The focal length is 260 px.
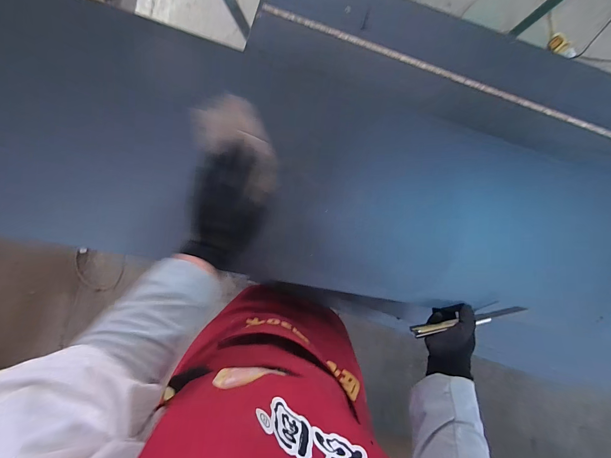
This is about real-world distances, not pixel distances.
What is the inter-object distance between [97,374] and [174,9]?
1515mm

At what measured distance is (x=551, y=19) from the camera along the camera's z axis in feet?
3.719

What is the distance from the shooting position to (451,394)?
1.232 feet

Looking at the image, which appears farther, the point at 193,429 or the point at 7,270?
the point at 7,270

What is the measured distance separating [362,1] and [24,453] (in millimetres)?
850

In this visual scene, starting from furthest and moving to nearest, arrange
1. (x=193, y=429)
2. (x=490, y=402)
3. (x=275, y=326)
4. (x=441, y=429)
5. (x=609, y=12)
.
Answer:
1. (x=490, y=402)
2. (x=609, y=12)
3. (x=275, y=326)
4. (x=441, y=429)
5. (x=193, y=429)

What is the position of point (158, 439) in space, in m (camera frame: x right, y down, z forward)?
(-0.101, 0.146, 0.182)

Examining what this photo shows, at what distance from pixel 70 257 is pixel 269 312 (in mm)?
1251

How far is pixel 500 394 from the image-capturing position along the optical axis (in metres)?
1.516

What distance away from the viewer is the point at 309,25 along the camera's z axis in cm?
57.4

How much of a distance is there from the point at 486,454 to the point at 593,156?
0.715 meters

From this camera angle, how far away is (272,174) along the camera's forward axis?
0.404m

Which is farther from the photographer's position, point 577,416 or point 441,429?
point 577,416

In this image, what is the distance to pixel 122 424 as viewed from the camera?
223 mm

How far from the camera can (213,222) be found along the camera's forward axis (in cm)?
37.6

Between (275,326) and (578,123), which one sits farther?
(578,123)

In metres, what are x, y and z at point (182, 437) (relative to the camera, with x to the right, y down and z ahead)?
(-0.087, 0.147, 0.186)

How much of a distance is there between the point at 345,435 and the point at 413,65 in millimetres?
679

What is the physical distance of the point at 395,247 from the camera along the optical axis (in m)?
0.592

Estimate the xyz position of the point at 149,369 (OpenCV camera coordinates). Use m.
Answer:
(-0.162, 0.147, 0.274)

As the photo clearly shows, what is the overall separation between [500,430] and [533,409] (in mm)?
301

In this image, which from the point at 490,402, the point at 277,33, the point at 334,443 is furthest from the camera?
the point at 490,402

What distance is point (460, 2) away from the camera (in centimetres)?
117.5
